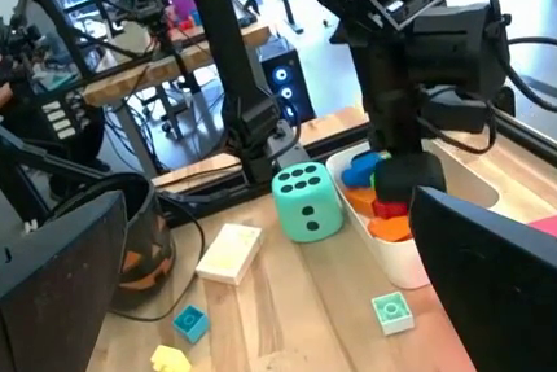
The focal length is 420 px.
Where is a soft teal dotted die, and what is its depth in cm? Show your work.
Location: (308, 206)
Edges: (294, 165), (319, 239)
Span in the image = sqrt((319 - 294)^2 + (239 - 165)^2) = 78 px
Real span: about 10.6 cm
Depth = focal length * real span / span in the image = 420 * 10.6 / 78 = 57.1 cm
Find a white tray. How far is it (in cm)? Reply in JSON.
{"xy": [398, 255], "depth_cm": 44.2}
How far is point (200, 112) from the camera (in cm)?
313.4
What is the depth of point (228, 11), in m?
0.556
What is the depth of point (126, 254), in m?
0.518
